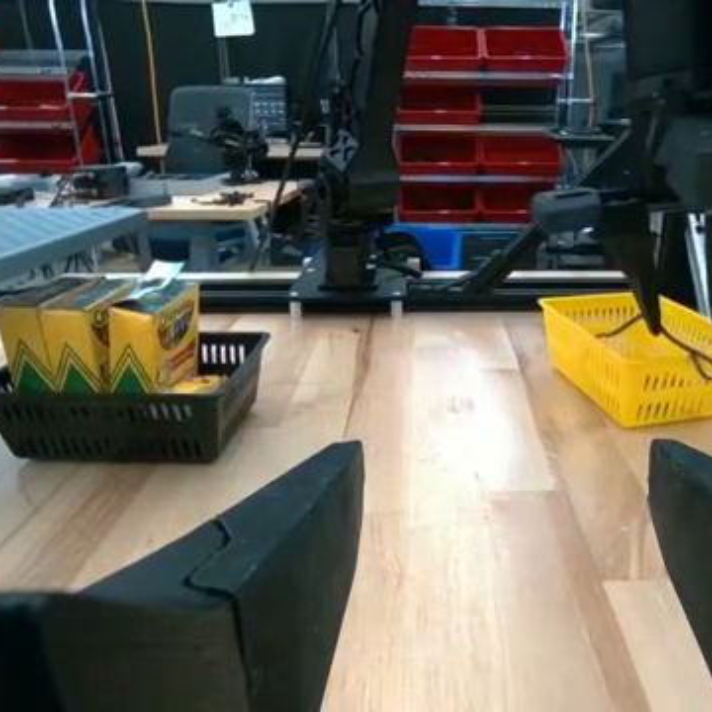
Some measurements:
For a grab at the centre of this view, which way should the robot correct to get the yellow tray located at (633, 372), left or right?
Right
Suppose the arm on whichever side of the frame is closer handles the yellow tray located at (633, 372). Is that the left-side arm?
No
